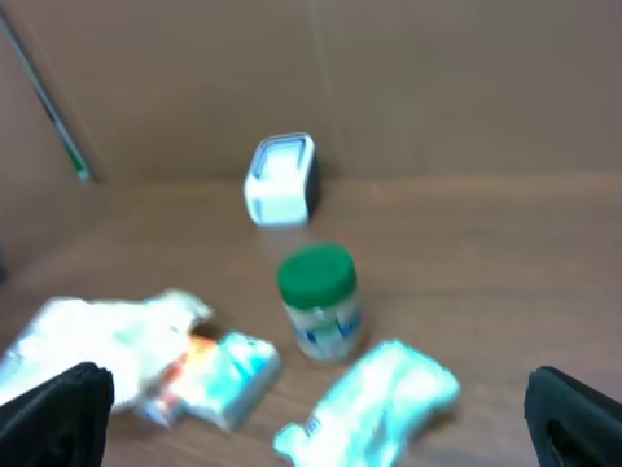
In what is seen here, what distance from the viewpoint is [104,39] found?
31.44 inches

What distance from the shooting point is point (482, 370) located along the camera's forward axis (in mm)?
326

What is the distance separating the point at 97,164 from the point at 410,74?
790 mm

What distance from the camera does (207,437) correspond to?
33.4cm

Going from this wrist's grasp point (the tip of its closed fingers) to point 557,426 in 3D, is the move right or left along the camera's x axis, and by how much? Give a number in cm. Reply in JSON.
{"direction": "right", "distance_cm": 4.6}

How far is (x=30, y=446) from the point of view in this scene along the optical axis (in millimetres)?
68

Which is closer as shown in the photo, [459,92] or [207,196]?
[459,92]

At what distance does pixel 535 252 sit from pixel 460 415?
8.46 inches

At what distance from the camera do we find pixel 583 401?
7.5 centimetres

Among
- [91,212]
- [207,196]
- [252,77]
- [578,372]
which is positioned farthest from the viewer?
[91,212]

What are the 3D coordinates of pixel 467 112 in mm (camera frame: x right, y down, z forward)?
(217, -168, 572)

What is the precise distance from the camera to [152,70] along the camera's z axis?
0.785m

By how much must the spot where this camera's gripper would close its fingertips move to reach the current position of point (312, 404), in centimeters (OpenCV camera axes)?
(-0.2, 10.2, 24.2)

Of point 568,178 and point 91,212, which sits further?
point 91,212

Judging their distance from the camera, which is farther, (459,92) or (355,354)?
(459,92)

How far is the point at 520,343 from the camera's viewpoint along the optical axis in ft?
1.112

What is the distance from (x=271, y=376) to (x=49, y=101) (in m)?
0.937

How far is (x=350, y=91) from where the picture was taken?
63.2cm

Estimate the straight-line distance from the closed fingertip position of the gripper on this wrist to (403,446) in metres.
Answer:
0.233

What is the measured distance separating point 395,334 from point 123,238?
510 millimetres

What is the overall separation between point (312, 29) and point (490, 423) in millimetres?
547

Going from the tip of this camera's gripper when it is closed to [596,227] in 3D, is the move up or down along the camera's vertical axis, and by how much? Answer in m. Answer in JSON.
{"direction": "up", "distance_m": 0.041}

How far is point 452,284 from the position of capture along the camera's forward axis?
419 mm

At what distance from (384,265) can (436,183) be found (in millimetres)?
207

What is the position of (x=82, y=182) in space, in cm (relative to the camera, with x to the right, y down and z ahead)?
(-56.3, -12.7, 105.2)

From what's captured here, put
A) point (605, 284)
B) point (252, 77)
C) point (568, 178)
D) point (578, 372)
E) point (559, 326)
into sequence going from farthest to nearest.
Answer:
point (252, 77)
point (568, 178)
point (605, 284)
point (559, 326)
point (578, 372)

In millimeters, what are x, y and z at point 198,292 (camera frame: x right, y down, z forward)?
(-135, 71, 514)
